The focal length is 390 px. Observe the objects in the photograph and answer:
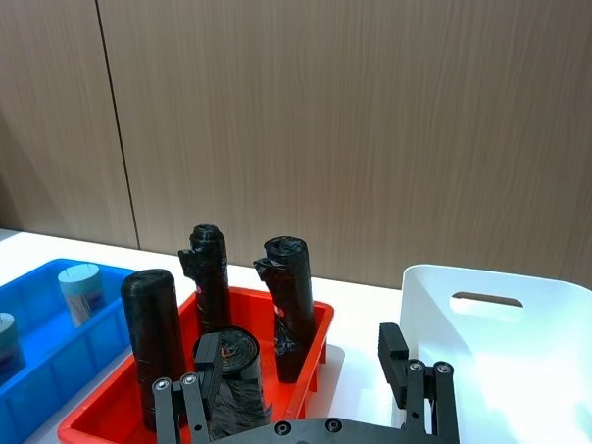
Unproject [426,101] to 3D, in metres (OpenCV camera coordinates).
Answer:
(0.175, -0.162, 0.517)

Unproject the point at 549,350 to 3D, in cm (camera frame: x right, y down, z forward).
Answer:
(28.7, 14.6, 43.9)

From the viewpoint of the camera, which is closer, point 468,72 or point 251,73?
point 468,72

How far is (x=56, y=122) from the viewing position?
0.700 m

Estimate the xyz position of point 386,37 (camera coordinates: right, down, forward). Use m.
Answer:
(0.119, -0.242, 0.502)

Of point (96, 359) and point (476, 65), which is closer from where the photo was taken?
point (96, 359)

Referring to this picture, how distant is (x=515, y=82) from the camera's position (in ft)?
1.574

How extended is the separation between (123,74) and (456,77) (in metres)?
0.513

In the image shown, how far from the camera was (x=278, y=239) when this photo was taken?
0.407 metres

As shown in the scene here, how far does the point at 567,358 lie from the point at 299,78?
478 mm

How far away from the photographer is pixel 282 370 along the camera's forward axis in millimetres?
429

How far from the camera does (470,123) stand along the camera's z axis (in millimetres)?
511

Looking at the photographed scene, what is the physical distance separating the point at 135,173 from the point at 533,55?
2.083ft

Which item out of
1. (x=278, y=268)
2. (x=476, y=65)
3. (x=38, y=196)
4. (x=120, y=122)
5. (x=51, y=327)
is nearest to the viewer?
(x=278, y=268)

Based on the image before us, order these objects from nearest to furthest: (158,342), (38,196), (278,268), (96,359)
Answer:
(158,342), (278,268), (96,359), (38,196)

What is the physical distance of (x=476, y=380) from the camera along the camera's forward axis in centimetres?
44.1

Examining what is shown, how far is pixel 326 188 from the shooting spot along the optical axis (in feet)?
1.976

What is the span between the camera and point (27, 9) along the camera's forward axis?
62.8 cm

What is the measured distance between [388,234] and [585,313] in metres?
0.263

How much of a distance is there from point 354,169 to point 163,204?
0.357m

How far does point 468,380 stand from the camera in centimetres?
44.2

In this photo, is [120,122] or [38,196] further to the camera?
[38,196]

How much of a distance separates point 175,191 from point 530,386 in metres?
0.589
